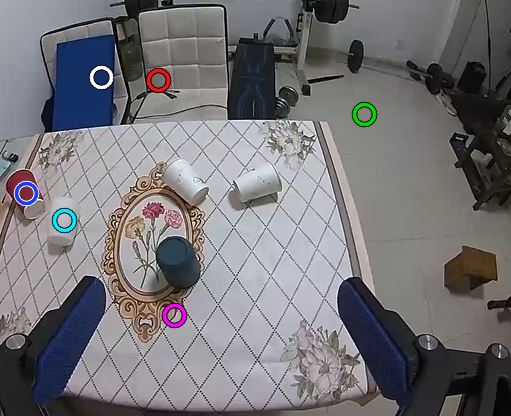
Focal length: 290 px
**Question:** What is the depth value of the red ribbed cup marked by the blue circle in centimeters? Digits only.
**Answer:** 53.4

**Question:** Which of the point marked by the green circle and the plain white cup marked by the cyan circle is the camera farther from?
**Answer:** point marked by the green circle

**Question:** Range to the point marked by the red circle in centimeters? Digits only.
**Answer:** 126.6

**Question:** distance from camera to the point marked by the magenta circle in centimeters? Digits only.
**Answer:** 50.6

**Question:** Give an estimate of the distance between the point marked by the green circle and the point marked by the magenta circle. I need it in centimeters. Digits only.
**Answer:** 199.1

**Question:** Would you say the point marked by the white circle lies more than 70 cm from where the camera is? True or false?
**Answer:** true

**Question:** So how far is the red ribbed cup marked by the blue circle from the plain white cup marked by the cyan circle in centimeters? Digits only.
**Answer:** 14.8

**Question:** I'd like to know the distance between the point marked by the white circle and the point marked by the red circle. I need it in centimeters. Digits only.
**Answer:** 30.0

